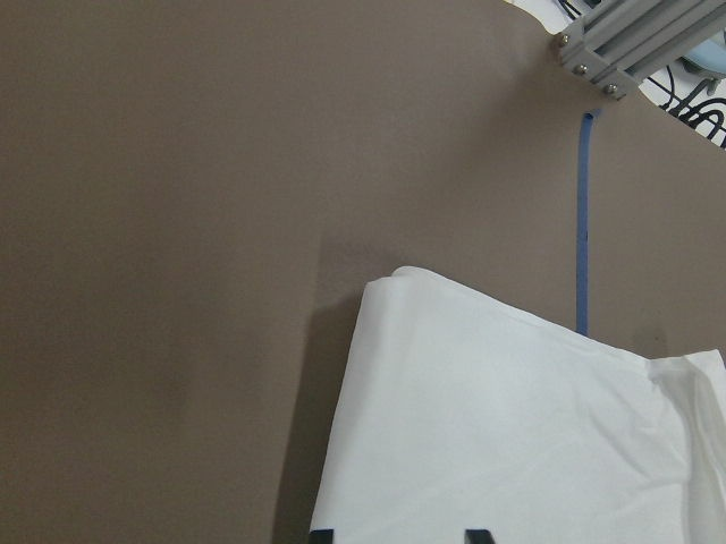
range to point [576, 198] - 14.6 inches.
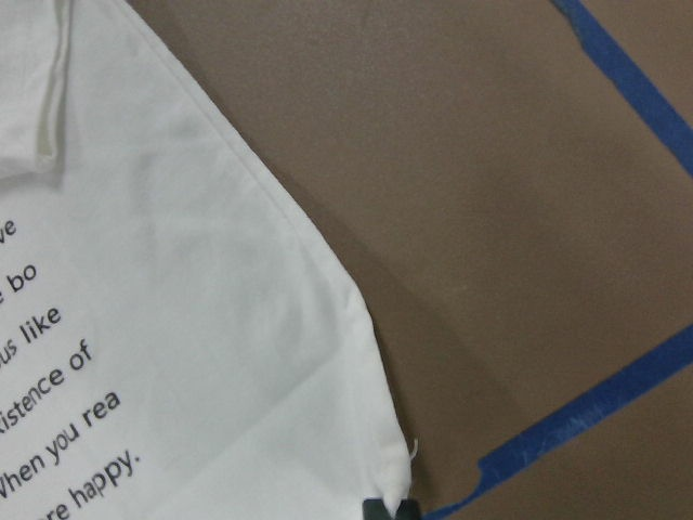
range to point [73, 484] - 7.8 inches.
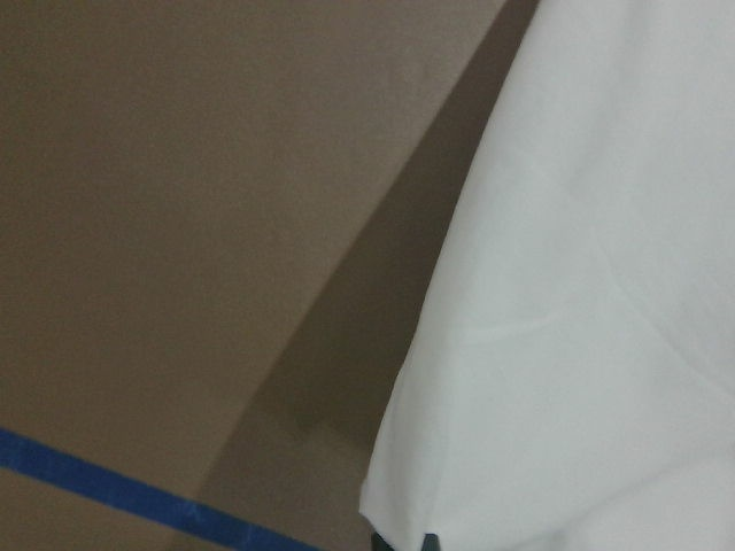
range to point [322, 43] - 6.5 inches.
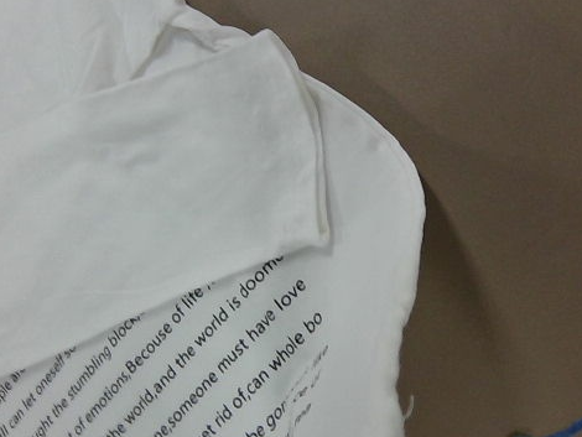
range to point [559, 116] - 11.0 inches.
